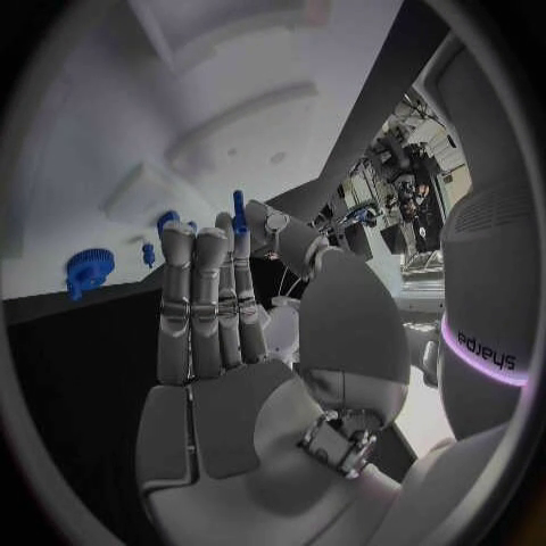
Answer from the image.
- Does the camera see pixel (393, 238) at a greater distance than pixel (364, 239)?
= Yes.
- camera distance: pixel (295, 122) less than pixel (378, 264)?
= Yes.
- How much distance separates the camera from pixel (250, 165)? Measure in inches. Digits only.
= 5.4
